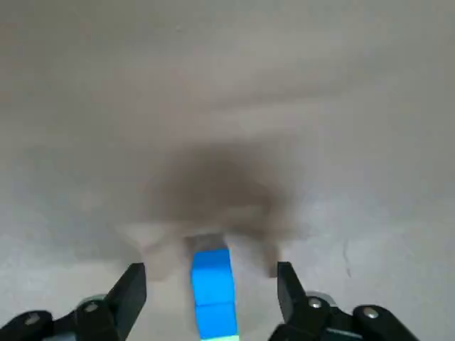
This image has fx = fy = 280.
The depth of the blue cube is 0.136 m.
